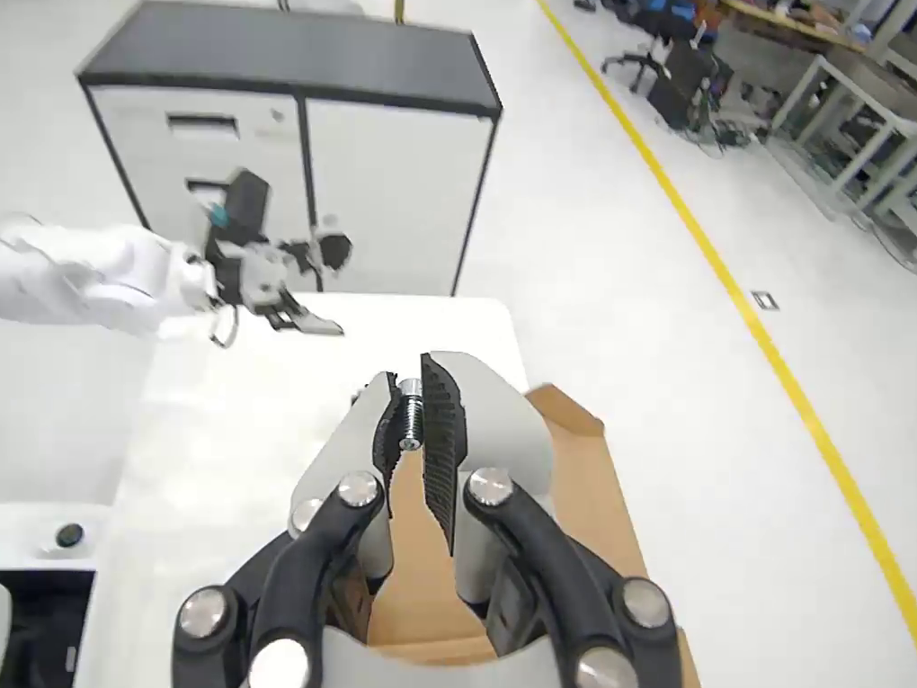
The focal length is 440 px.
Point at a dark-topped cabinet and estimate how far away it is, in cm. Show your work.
Pixel: (292, 139)
Opposite edges: (92, 114), (485, 172)
Size in pixels = √((485 − 92)² + (172 − 114)²) = 397 px
Real size ≈ 73.1 cm
Depth = focal length × real size ÷ size in pixels = 440 × 73.1 ÷ 397 = 81.0 cm
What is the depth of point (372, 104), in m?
0.781
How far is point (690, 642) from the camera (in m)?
1.194
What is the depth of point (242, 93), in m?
0.745
